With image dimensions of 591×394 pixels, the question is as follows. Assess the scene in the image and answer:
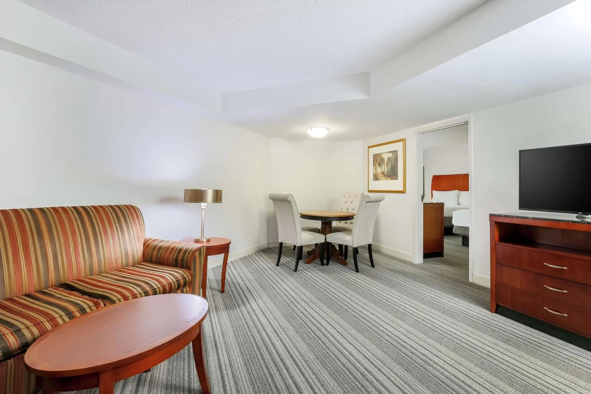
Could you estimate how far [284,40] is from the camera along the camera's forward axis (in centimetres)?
234

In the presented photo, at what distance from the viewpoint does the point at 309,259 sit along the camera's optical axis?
4.17 meters

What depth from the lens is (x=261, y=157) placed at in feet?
16.3

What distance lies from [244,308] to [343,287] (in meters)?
1.20

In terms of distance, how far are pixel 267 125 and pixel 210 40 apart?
6.15 feet

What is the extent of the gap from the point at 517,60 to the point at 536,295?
6.02 ft

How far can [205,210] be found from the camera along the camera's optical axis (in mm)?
3717

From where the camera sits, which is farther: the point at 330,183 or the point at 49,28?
the point at 330,183

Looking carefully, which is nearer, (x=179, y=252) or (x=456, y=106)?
(x=179, y=252)

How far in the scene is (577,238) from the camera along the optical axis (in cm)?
229

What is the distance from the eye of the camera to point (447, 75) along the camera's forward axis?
91.4 inches

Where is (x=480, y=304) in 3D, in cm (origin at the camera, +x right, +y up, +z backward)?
(181, -106, -266)

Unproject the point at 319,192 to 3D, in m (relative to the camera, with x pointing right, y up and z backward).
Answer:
(0.50, 0.10, -5.62)

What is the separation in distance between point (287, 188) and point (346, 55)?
9.98 ft

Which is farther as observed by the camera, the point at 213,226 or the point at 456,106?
the point at 213,226

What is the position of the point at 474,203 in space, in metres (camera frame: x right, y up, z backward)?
(2.19, -0.09, -3.32)

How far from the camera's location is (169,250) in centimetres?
239

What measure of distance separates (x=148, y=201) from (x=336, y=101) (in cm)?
239

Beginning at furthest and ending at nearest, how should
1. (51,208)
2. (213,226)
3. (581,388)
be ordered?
(213,226) > (51,208) > (581,388)

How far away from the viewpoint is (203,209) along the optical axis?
315 cm

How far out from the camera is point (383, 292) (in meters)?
2.98

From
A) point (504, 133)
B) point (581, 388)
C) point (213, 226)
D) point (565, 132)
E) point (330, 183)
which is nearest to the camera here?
point (581, 388)

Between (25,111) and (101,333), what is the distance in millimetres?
1929
